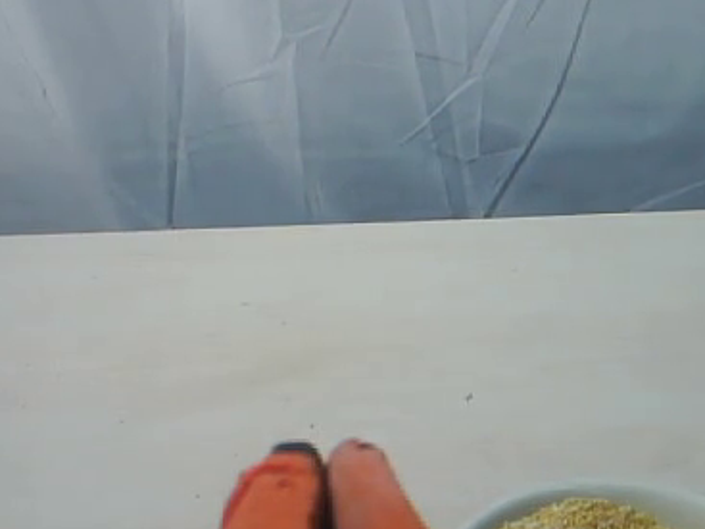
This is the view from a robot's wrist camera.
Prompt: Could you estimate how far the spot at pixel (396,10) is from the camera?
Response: About 77 cm

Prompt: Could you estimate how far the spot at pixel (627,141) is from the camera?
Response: About 82 cm

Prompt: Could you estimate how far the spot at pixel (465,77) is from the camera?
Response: About 79 cm

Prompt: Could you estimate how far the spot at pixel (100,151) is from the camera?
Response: About 83 cm

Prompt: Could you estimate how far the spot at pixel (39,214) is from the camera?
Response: About 86 cm

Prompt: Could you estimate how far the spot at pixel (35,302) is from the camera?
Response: About 64 cm

